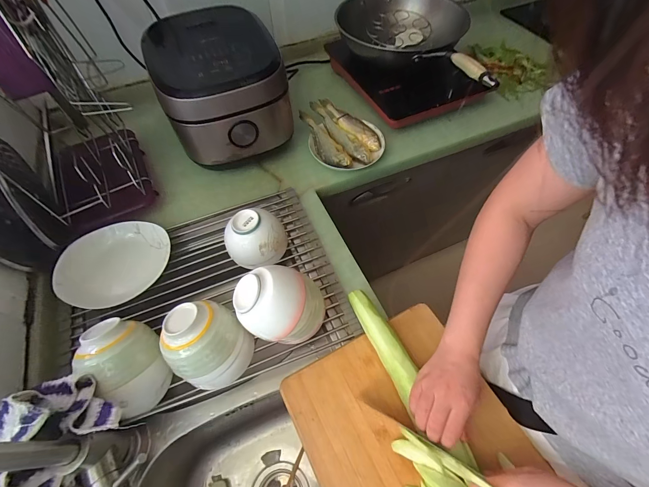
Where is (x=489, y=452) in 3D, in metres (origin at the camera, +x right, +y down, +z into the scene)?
(0.225, 0.285, 0.414)

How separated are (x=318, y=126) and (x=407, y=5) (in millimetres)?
501

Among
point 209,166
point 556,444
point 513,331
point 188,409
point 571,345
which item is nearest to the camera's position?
point 571,345

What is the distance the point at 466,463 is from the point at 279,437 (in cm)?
39.0

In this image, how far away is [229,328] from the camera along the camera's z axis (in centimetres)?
44.7

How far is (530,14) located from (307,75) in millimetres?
1100

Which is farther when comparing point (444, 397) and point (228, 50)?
point (228, 50)

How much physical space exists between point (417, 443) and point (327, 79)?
37.89 inches

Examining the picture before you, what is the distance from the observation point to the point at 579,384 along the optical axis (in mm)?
266

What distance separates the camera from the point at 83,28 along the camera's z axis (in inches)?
27.75

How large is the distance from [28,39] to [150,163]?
374 millimetres

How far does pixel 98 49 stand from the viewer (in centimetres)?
74.0

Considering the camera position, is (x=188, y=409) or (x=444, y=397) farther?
(x=188, y=409)

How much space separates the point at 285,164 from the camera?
2.395ft

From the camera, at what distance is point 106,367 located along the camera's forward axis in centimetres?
40.3

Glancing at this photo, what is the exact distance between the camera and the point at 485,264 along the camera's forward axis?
0.39 meters

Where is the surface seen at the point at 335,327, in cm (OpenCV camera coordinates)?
(1.8, 14.3, 51.7)

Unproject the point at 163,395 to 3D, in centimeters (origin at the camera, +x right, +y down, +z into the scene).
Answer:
(-24.2, 22.8, 45.8)

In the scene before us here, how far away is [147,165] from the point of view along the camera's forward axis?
749mm

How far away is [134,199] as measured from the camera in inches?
26.33

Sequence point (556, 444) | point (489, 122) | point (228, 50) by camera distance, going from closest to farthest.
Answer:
point (556, 444) → point (228, 50) → point (489, 122)

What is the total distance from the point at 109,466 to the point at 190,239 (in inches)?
14.79

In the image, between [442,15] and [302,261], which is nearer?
[302,261]
